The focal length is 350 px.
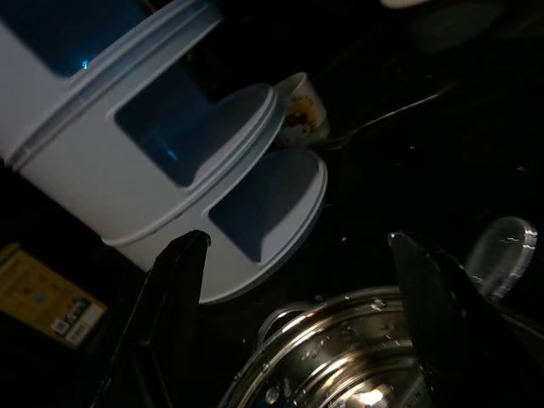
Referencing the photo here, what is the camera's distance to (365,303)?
201 mm

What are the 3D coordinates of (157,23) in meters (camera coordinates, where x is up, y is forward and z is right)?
(0.129, 0.254, -0.084)

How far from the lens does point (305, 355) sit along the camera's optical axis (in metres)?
0.211

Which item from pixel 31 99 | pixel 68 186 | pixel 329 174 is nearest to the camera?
pixel 31 99

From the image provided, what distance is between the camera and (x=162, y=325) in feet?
0.224

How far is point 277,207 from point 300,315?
185 millimetres

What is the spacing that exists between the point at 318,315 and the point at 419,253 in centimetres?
13.0

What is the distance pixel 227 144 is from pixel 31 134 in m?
0.146

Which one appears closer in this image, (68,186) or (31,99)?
(31,99)

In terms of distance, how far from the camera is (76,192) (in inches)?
11.30

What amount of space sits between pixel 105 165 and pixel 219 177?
8.7 cm

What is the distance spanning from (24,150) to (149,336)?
0.269 m

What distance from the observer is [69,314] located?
458 mm

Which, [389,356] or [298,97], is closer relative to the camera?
[389,356]

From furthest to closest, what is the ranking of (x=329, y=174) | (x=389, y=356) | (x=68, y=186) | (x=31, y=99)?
(x=329, y=174), (x=68, y=186), (x=31, y=99), (x=389, y=356)

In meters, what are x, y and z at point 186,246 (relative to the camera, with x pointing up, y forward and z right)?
(-0.012, 0.091, -0.023)

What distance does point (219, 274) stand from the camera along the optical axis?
0.328 meters

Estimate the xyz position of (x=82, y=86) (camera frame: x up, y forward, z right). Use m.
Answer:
(0.077, 0.237, -0.129)

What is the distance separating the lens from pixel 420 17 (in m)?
0.434

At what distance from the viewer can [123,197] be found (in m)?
0.282

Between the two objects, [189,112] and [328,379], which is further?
[189,112]

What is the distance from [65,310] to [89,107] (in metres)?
0.331

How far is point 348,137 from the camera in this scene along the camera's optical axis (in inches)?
17.38
